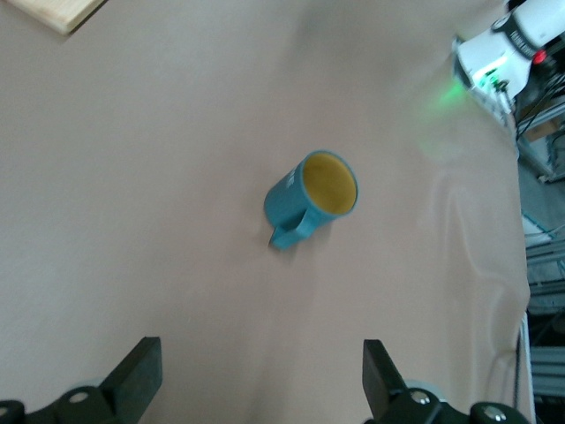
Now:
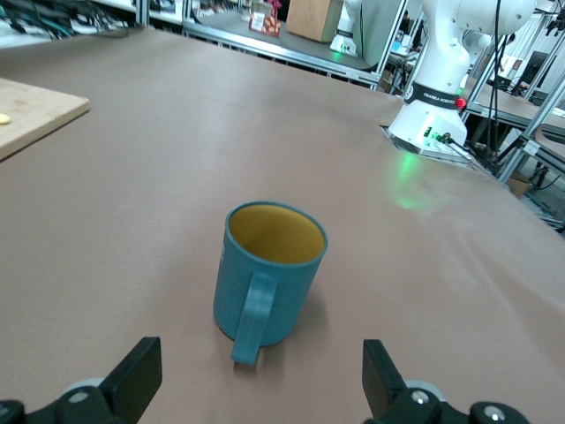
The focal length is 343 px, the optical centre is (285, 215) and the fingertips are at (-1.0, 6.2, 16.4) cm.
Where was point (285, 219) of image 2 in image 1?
[339, 172]
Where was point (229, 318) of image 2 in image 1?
[277, 217]
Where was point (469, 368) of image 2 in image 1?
[397, 289]
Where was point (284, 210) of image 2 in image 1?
[341, 165]
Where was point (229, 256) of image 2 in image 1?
[294, 190]
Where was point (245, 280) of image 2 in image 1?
[300, 210]
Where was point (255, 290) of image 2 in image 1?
[306, 222]
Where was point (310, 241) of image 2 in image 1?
[348, 196]
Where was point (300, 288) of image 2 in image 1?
[328, 223]
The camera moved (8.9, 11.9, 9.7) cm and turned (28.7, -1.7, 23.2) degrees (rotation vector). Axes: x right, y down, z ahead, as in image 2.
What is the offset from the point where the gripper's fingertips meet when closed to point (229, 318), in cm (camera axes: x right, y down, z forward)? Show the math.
Same point in image 1: (277, 217)
Lens distortion: small
Without the rotation = (277, 217) rotated by (-28.7, 1.7, -23.2) degrees = (327, 401)
Disparity in x = 327 − 229 = 98 px
Pixels from centre = 327 − 285 = 42 px
Depth = (focal length × move right − pixels from centre × move ahead) / disparity = (343 × 8.9 − 42 × 9.7) / 98 = (3052.7 − 407.4) / 98 = 2645.3 / 98 = 27.0 cm
Right of the camera = (x − centre x) × depth / focal length = (229 − 285) × 27.0 / 343 = -4.4 cm
Down from the camera = (y − centre y) × depth / focal length = (318 − 215) × 27.0 / 343 = 8.1 cm
From the fingertips = (right, down, depth) − fingertips = (-4.4, 8.1, 27.0) − (-1.0, 6.2, 16.4) = (-3.4, 1.9, 10.6) cm
Between the fingers? no
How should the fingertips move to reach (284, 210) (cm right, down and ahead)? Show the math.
Same point in image 1: (341, 165)
Lens distortion: small
Without the rotation = (341, 165) rotated by (-28.7, 1.7, -23.2) degrees = (364, 316)
Disparity in y = 316 − 210 = 106 px
Pixels from centre = 316 − 215 = 101 px
Depth = (focal length × move down − pixels from centre × move ahead) / disparity = (343 × 11.9 − 101 × 9.7) / 106 = (4081.7 − 979.7) / 106 = 3102 / 106 = 29.3 cm
Right of the camera = (x − centre x) × depth / focal length = (284 − 285) × 29.3 / 343 = -0.1 cm
Down from the camera = (y − centre y) × depth / focal length = (210 − 215) × 29.3 / 343 = -0.4 cm
From the fingertips = (right, down, depth) − fingertips = (-0.1, -0.4, 29.3) − (-1.0, 6.2, 16.4) = (0.9, -6.6, 12.9) cm
Between the fingers? no
